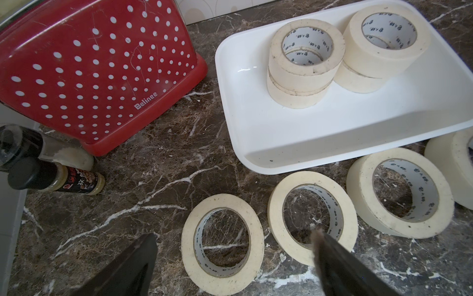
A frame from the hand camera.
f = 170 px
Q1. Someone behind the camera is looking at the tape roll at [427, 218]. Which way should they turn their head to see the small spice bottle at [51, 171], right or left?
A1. left

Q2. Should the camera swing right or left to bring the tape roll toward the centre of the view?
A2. right

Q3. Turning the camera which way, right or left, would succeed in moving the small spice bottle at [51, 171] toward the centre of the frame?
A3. left

